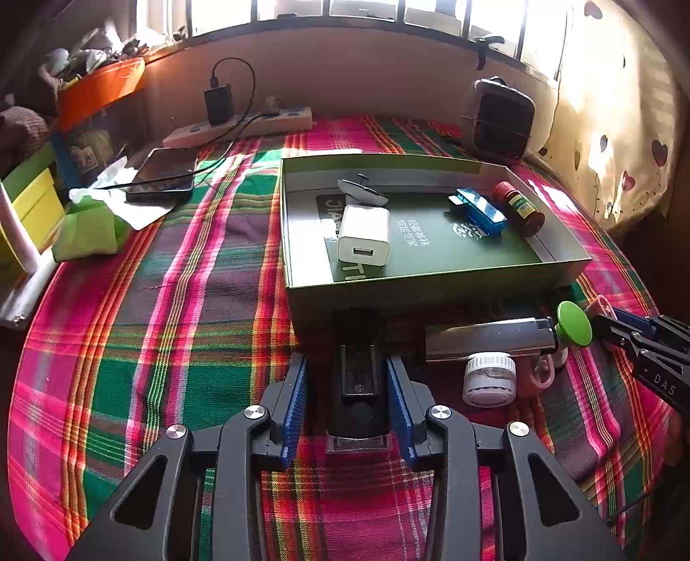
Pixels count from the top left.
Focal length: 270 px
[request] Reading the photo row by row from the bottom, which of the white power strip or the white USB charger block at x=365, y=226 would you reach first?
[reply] The white USB charger block.
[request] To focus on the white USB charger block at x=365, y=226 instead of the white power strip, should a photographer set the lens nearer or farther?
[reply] Nearer.
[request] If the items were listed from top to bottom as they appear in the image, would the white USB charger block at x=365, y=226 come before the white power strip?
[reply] No.
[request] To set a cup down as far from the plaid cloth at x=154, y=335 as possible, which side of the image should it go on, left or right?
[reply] Right.
